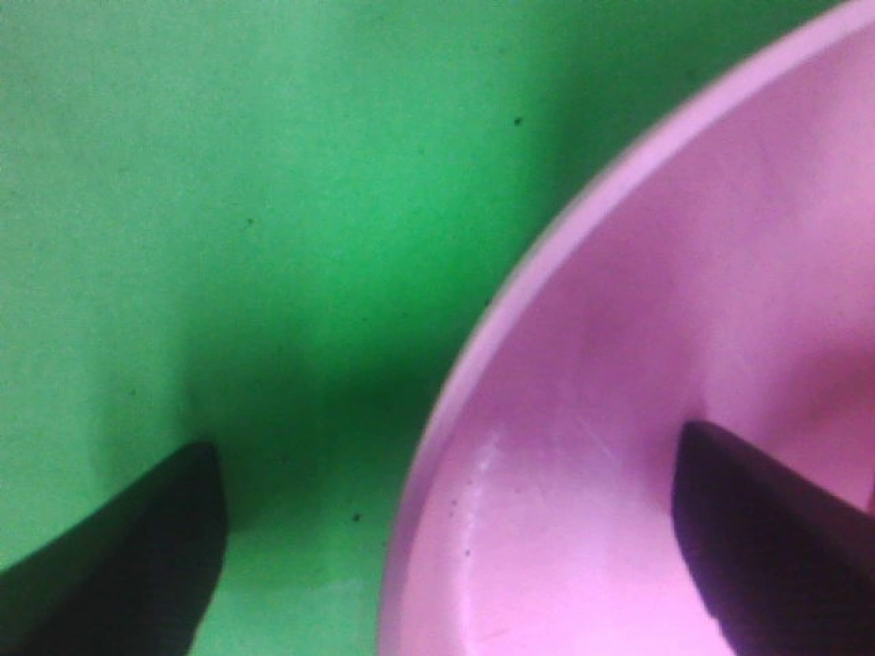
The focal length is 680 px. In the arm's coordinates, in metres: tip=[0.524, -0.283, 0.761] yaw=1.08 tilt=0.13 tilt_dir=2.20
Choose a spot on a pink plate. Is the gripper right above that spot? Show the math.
Pink plate: at (658, 301)
Where the gripper would land: (439, 480)
Offset right in the image ≈ 0.034 m
Offset up in the image ≈ 0.034 m
Image right, in the arm's axes = (cos(yaw), sin(yaw)) = (cos(1.08), sin(1.08)) = (0.471, 0.882)
Image up, in the arm's axes = (-sin(yaw), cos(yaw)) = (-0.882, 0.471)
Move = offset right × image right + offset up × image up = 0.034 × (0.471, 0.882) + 0.034 × (-0.882, 0.471) = (-0.014, 0.046) m
Goal = tip + move = (0.524, -0.283) + (-0.014, 0.046) = (0.510, -0.237) m
Distance to move = √((-0.014)² + 0.046²) = 0.048 m
Lined up (within 0.02 m)? 0.048 ≥ 0.02, so no
